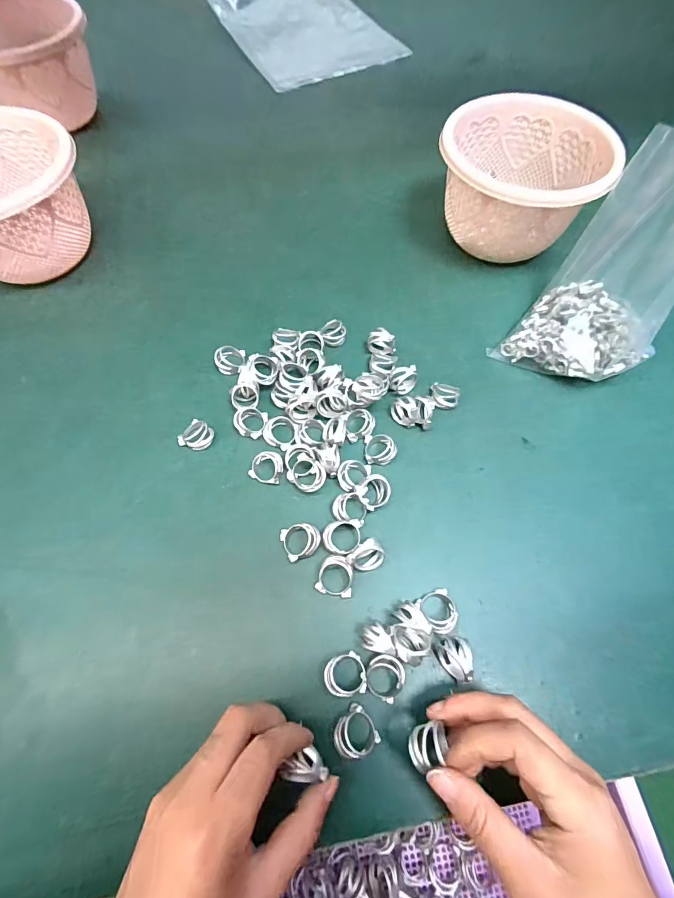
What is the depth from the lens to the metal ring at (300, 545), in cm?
27.1
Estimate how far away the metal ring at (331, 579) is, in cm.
26.1
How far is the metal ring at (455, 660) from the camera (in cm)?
23.6
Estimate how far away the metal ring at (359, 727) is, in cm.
22.5
